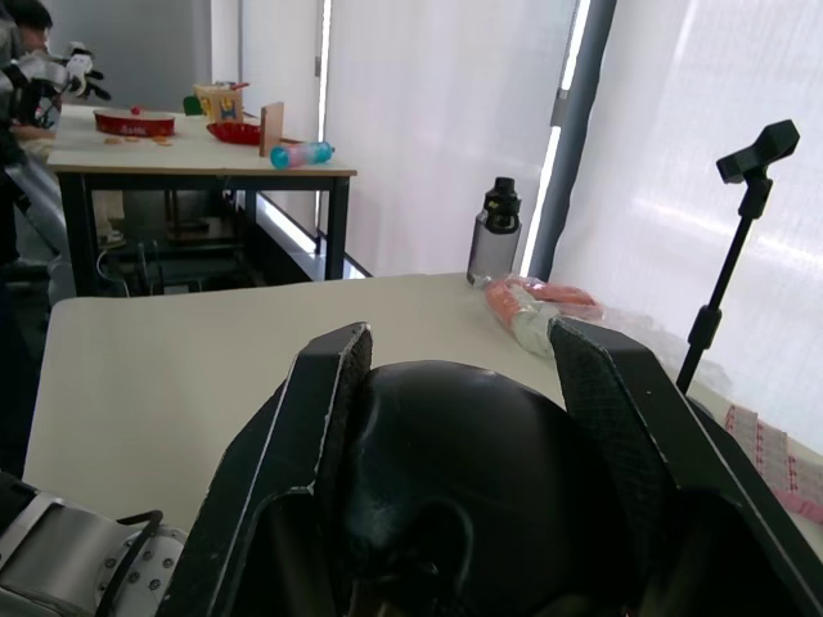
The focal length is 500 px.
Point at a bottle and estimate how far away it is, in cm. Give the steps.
Pixel: (495, 238)
Endpoints: (475, 228), (518, 235)
Span in pixels = √((518 - 475)² + (235 - 228)²) = 44 px
Actual span ≈ 8.2 cm
Depth = focal length · actual span / span in pixels = 500 · 8.2 / 44 = 93.2 cm
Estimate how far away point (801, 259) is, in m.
0.723
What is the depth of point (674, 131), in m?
0.880
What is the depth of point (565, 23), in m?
1.040
